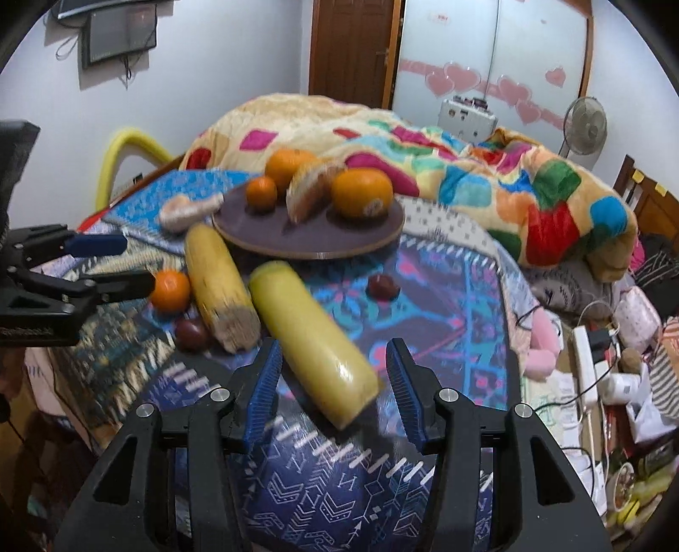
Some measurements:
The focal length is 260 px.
[request] Give the pixel coordinates of a long yellow fruit. If it isn't there, say "NOT_FOUND".
[reply] <312, 342>
[request] At which pixel can you see the loose orange, and how far away, in m? If it isn't there, say "NOT_FOUND".
[reply] <170, 291>, 0.157 m
[request] I want to know how far point <376, 104> is from the camera. Measure in m.
[reply] Close to 2.121 m.
[request] Less than 0.43 m from the camera: is that where point <141, 118> is? True or false?
[reply] false
